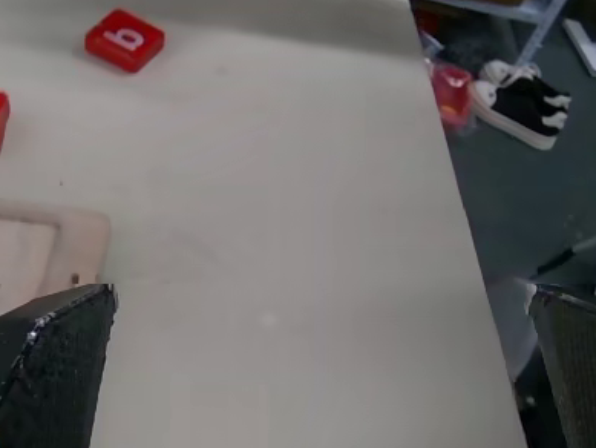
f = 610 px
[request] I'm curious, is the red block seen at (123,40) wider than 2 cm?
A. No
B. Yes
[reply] B
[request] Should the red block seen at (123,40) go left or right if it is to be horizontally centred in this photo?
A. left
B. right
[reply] B
